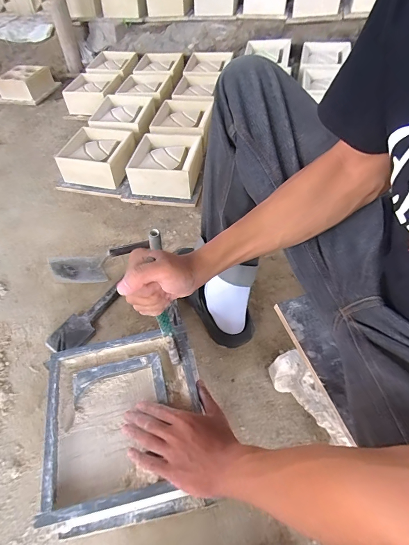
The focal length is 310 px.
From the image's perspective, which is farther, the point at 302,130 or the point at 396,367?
the point at 302,130

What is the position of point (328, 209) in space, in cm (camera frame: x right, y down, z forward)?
(14.8, -7.9, 38.4)

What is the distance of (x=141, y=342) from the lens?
0.542m

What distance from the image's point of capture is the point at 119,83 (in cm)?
132.8

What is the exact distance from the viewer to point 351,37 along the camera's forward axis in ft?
4.753

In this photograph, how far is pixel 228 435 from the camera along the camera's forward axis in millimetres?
431

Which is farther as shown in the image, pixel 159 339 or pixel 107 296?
pixel 107 296

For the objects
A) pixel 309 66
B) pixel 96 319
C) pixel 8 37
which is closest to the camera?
pixel 96 319

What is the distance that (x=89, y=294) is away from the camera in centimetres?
75.8

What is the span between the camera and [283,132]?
45.1cm

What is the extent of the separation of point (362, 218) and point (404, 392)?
0.214 metres

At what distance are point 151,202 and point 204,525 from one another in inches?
31.25

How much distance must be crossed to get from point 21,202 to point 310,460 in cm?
107.0

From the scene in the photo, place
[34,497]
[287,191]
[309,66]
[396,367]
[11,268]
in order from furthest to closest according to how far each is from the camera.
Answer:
[309,66] → [11,268] → [34,497] → [287,191] → [396,367]

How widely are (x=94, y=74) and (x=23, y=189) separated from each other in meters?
0.735

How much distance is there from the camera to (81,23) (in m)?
1.588

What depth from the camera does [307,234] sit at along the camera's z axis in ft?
1.309

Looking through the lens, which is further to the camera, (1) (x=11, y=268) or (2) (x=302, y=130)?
(1) (x=11, y=268)

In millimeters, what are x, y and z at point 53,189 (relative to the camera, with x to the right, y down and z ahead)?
(-533, -296, 1015)

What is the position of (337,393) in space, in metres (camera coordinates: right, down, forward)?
(0.185, 0.168, 0.473)

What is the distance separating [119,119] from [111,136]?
0.136m

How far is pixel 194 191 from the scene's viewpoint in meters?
0.991

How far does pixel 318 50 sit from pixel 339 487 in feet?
5.835
